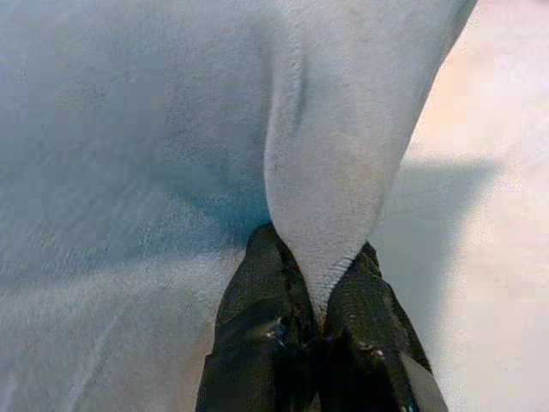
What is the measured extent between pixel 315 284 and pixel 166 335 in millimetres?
42

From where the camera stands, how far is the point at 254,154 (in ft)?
0.29

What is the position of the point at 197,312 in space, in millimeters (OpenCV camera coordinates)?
(-20, 27, 87)

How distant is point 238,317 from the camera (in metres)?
0.07

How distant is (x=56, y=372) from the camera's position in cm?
8.3

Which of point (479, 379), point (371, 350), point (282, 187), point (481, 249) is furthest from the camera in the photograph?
point (481, 249)

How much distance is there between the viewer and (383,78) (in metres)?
0.09

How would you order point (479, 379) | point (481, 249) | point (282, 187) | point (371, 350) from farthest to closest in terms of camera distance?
1. point (481, 249)
2. point (479, 379)
3. point (282, 187)
4. point (371, 350)

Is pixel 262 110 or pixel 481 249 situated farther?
pixel 481 249

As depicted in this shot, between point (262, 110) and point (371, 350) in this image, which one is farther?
point (262, 110)

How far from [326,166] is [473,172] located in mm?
272

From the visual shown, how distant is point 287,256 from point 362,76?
4.7cm

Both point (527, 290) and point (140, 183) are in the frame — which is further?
point (527, 290)

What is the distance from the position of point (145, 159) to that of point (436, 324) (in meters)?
0.21

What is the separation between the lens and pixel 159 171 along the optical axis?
92 millimetres

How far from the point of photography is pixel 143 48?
8.9 cm

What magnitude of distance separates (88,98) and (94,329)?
60mm

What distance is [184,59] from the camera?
8.7 cm

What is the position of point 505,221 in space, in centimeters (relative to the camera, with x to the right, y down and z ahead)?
(17.2, 1.3, 25.9)

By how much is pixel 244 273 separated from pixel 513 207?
0.27 m

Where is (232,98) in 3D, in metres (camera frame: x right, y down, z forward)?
(-0.011, -0.026, 0.086)

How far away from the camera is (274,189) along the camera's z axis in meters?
0.08

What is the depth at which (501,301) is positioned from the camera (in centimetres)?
22.0
